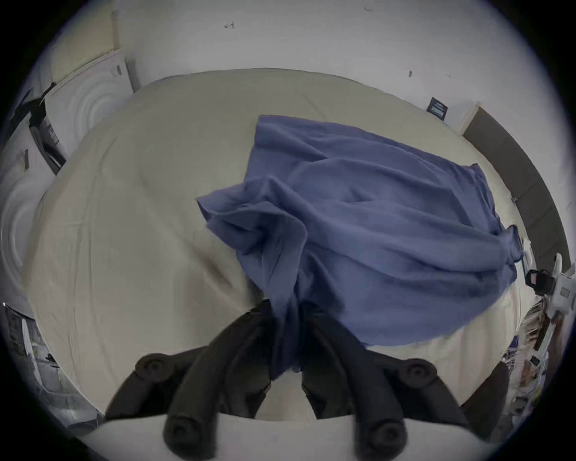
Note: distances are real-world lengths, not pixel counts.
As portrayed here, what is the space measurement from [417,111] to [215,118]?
0.918 meters

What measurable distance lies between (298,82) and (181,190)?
1.652 feet

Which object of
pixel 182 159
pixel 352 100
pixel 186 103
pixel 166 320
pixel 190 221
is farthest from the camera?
pixel 352 100

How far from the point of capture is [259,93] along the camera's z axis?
0.985 ft

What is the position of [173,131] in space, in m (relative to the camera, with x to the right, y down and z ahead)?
(-0.186, -0.162, 0.203)

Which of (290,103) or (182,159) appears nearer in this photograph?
(182,159)

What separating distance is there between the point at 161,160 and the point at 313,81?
56.3cm

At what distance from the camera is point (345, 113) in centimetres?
28.4

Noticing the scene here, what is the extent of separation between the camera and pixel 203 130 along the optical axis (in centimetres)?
20.5

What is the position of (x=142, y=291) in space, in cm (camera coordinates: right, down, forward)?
(-12.3, 5.1, 10.4)

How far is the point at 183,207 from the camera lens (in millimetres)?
141

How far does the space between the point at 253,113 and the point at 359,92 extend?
484 mm

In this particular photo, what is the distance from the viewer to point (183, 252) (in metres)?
0.126

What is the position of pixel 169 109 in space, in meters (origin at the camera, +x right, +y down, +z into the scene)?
(-0.263, -0.269, 0.252)

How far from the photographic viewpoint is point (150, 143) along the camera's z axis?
187 mm

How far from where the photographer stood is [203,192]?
0.493 ft

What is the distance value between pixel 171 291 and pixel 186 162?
0.145 meters

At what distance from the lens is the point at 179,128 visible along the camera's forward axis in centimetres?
20.7

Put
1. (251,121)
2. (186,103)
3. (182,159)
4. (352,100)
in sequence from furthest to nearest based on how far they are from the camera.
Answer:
(352,100) → (186,103) → (251,121) → (182,159)

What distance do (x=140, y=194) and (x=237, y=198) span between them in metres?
0.122

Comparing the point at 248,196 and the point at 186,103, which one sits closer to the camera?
the point at 248,196

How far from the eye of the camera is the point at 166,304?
105mm
